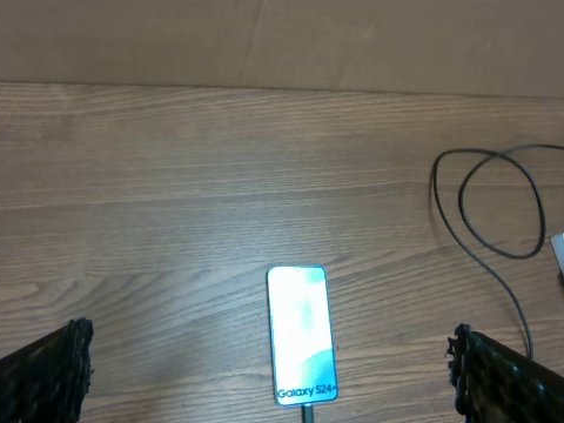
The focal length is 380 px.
Prompt: Work out which of the spot at pixel x=410, y=239 and the spot at pixel x=212, y=405 is closer to the camera.
Response: spot at pixel x=212, y=405

Prompt: Camera-wise, the spot at pixel x=216, y=51 or the spot at pixel x=507, y=364, which is closer?
Response: spot at pixel x=507, y=364

Prompt: When you look at this picture and think about how far things are from the camera, which would you say is nearer, the spot at pixel x=519, y=300 or the spot at pixel x=438, y=400?
Response: spot at pixel x=438, y=400

